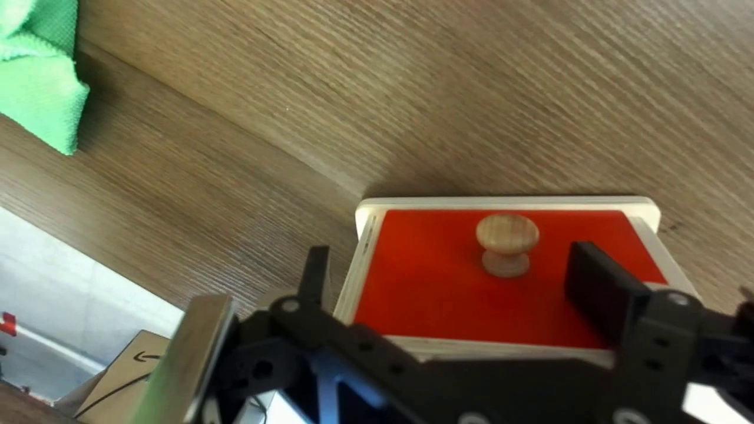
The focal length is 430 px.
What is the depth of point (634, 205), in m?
0.21
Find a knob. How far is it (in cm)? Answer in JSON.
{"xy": [506, 235], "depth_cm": 17.6}
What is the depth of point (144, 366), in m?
1.20
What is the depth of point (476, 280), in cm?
17.3
